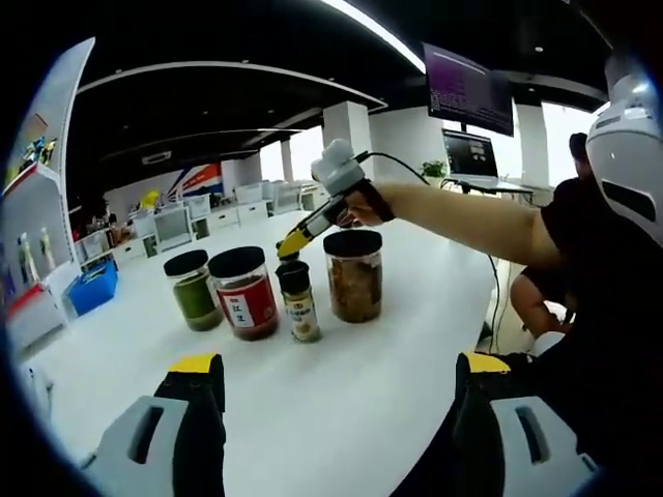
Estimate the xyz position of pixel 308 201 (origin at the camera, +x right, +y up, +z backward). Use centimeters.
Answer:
(-46.0, 76.0, -316.6)

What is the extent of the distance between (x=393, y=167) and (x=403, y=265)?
4966mm

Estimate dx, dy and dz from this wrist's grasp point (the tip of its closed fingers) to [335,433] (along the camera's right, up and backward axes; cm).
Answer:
(-0.1, -12.0, -3.0)

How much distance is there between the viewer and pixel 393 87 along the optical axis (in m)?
3.357

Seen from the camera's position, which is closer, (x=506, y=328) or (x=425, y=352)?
(x=425, y=352)

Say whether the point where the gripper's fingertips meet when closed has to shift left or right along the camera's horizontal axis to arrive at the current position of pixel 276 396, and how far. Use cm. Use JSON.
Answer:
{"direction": "left", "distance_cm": 6.8}

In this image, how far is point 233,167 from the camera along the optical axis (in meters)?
5.915

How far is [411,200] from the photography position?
1.034 ft

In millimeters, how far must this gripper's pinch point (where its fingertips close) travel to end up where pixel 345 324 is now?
203

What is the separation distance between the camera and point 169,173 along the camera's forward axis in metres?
5.433

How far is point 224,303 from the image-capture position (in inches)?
10.57

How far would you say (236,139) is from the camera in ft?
17.153

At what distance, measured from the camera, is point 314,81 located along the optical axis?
9.430ft

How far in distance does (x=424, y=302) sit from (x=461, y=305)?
67mm

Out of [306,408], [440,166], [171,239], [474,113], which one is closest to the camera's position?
[306,408]

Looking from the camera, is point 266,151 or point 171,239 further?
point 266,151

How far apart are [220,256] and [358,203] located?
0.735 feet

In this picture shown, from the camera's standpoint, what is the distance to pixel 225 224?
2.264 meters

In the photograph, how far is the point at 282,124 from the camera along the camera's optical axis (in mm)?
4971

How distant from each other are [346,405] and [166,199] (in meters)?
8.316

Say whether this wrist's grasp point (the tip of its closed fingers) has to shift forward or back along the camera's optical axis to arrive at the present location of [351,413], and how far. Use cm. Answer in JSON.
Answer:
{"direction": "forward", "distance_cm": 5.2}

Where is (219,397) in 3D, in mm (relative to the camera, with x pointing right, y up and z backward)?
(-55, -66, -72)

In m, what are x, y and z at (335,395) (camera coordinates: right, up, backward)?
(-0.004, -0.154, -0.201)

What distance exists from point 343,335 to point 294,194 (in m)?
2.849

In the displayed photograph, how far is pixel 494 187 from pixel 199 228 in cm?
267.6

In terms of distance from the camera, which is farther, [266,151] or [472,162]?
[266,151]

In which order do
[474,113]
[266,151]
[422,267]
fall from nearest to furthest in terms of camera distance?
[422,267] < [474,113] < [266,151]
